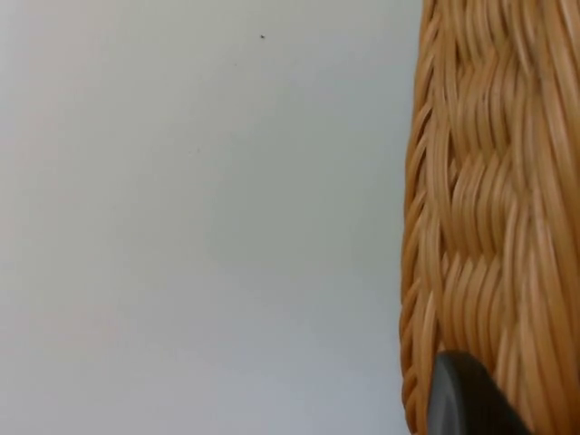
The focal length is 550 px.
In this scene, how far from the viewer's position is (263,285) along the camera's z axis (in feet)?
0.955

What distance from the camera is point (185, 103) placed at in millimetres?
279

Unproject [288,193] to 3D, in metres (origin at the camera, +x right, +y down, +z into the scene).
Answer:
(-0.002, -0.018, 0.299)

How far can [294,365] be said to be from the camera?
0.296 meters

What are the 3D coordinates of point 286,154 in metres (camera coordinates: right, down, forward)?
(-0.003, -0.040, 0.300)

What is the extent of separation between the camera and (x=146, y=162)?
0.269 m

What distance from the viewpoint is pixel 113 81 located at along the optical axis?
0.265 m

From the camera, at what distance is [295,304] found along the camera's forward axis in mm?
298

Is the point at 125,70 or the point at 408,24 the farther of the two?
the point at 408,24

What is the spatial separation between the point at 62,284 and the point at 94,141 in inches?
2.63

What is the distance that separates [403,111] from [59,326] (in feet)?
0.724

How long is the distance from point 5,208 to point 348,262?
6.80 inches

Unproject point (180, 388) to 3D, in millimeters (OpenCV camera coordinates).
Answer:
(-54, 78, 271)

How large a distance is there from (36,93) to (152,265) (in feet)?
0.304

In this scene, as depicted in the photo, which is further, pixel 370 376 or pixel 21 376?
pixel 370 376

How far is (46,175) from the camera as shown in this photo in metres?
0.251

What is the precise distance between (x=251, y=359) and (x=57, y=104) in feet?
0.504

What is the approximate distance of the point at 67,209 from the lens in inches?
9.99

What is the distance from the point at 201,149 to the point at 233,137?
0.018m

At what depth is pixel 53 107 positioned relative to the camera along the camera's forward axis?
25.3 cm
